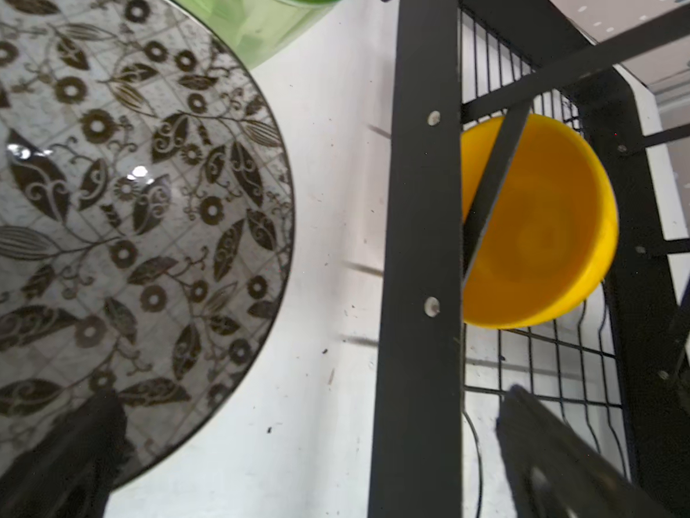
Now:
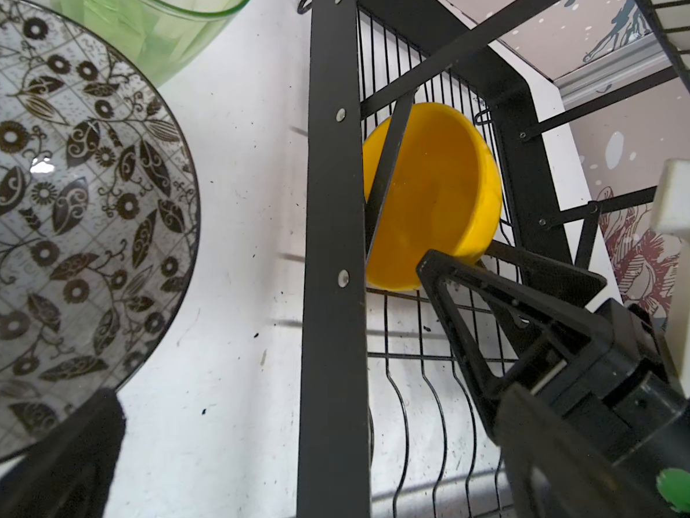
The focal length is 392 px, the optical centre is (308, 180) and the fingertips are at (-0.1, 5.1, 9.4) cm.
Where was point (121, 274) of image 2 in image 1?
[201, 286]
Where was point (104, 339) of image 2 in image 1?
[184, 361]
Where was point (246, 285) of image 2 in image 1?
[316, 295]
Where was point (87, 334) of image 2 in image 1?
[165, 350]
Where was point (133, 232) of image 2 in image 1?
[215, 240]
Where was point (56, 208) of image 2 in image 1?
[137, 205]
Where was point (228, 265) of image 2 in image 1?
[300, 273]
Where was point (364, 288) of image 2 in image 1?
[461, 322]
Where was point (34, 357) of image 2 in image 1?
[110, 371]
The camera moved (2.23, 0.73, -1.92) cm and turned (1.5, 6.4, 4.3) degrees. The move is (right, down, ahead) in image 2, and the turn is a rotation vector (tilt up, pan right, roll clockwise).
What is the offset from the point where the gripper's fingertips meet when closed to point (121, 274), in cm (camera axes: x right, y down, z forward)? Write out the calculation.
Match in image 1: (201, 286)
Lens distortion: small
Without the rotation = (201, 286) rotated by (-1.5, -6.4, -4.3) degrees = (160, 311)
Shift in x = 160 - 121 = 39 px
Pixels from centre = 160 - 308 = -148 px
Depth = (focal length * move right - pixels from centre * move ahead) / shift = (392 * 2.23 - (-148) * (-1.92)) / 39 = (874.16 - 284.16) / 39 = 590 / 39 = 15.1 cm
Right of the camera ~ -7.2 cm
Down from the camera ~ 3.4 cm
Offset = (right, down, depth) - fingertips = (-7.2, 3.4, 15.1) - (-0.1, 5.1, 9.4) = (-7.1, -1.7, 5.7) cm
If I closed now, would that point be between the fingertips? no
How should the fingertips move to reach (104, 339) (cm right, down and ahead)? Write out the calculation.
Match in image 1: (184, 361)
Lens distortion: small
Without the rotation = (184, 361) rotated by (-1.5, -6.4, -4.3) degrees = (147, 392)
Shift in y = 392 - 339 = 53 px
Pixels from centre = 392 - 180 = 212 px
Depth = (focal length * move down - pixels from centre * move ahead) / shift = (392 * 0.73 - 212 * (-1.92)) / 53 = (286.16 - (-407.04)) / 53 = 693.2 / 53 = 13.1 cm
Right of the camera ~ -6.8 cm
Down from the camera ~ 5.0 cm
Offset = (right, down, depth) - fingertips = (-6.8, 5.0, 13.1) - (-0.1, 5.1, 9.4) = (-6.7, -0.1, 3.7) cm
If I closed now, would that point be between the fingertips? no
